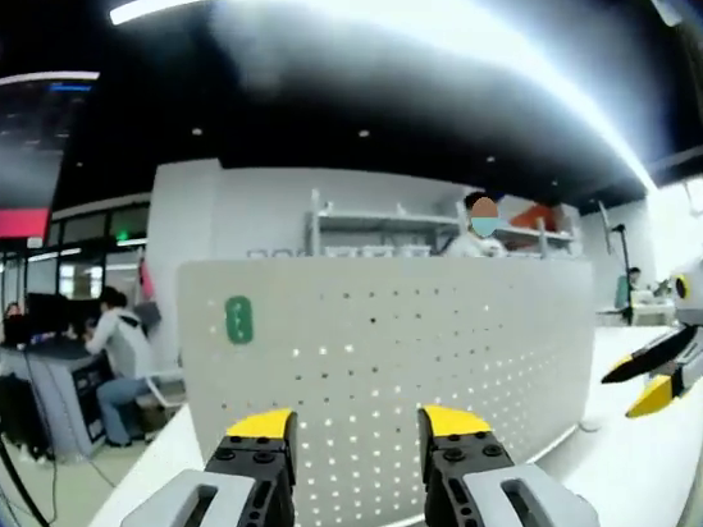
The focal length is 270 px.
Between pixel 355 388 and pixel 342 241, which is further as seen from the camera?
pixel 342 241

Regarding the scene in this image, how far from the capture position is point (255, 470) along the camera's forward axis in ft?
0.183

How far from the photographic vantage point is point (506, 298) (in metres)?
0.320

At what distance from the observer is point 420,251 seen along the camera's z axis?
2.413 m

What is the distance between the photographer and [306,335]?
9.68 inches

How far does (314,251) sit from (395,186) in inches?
61.84

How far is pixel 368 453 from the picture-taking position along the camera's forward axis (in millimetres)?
244

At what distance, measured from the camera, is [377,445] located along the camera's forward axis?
248 mm

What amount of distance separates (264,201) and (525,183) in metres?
3.539

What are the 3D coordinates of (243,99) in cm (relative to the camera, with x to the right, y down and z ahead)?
(-86.4, -134.8, 179.3)

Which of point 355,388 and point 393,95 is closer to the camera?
point 355,388

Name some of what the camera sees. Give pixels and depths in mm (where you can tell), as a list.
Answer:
- small green tag (237, 319): 230 mm
- desk (65, 383)
- white perforated mounting plate (425, 393): 271 mm

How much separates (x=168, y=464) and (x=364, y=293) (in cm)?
53.9

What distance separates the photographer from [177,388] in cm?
154.2

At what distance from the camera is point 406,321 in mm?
275

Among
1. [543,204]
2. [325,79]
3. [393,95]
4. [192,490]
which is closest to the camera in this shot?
[192,490]

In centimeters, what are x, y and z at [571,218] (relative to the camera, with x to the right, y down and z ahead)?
(419.8, -96.3, 390.5)

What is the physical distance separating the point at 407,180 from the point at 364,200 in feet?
2.180
